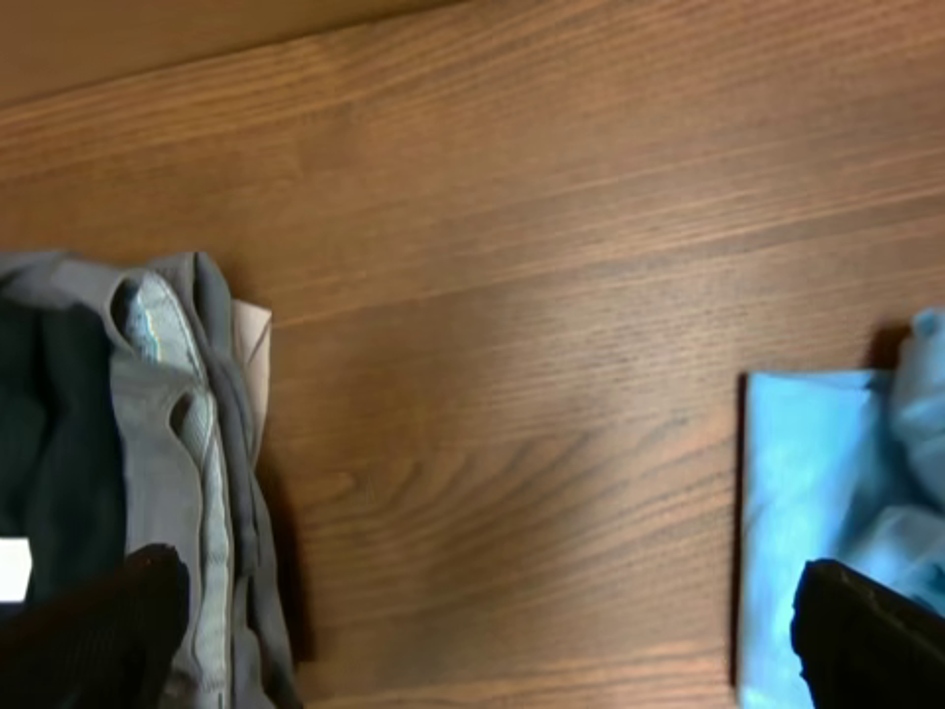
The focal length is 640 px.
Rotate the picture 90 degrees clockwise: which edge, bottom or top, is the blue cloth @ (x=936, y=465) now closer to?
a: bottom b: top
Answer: a: bottom
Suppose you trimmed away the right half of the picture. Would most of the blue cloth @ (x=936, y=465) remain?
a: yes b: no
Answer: b: no
